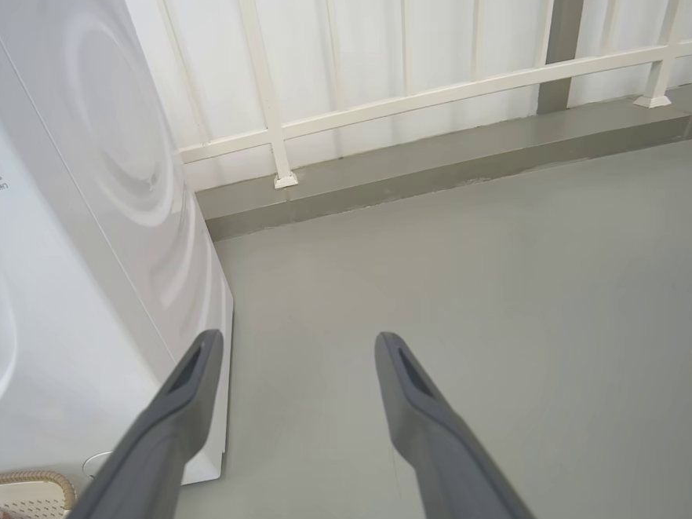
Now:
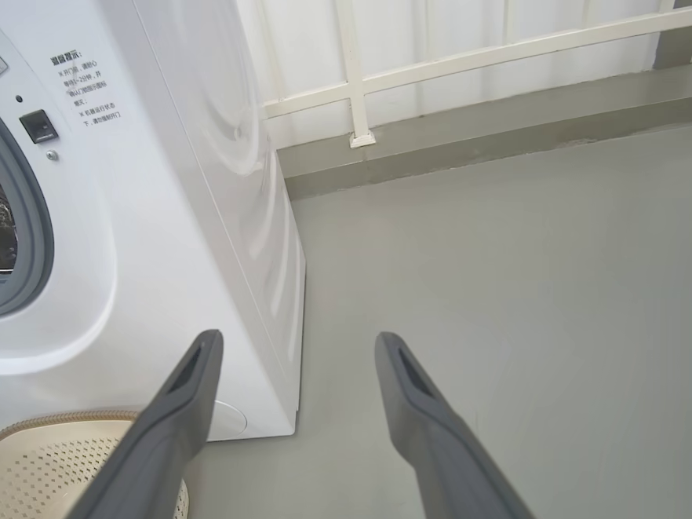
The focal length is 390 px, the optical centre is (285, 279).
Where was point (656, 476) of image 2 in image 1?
[544, 486]
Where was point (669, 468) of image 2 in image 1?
[555, 477]
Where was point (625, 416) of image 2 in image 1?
[517, 431]
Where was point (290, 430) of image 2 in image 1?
[215, 474]
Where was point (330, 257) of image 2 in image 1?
[258, 294]
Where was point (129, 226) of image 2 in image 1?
[25, 287]
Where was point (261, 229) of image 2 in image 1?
[176, 277]
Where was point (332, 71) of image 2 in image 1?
[254, 118]
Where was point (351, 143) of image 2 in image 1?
[275, 184]
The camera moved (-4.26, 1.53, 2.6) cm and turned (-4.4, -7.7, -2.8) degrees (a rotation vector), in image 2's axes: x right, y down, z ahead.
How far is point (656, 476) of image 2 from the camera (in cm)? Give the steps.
In image 1: (544, 486)
Lens distortion: too large to triangulate
Estimated depth ≈ 39.0 cm
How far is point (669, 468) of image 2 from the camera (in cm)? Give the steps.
In image 1: (555, 477)
Lens distortion: too large to triangulate
Estimated depth ≈ 39.2 cm
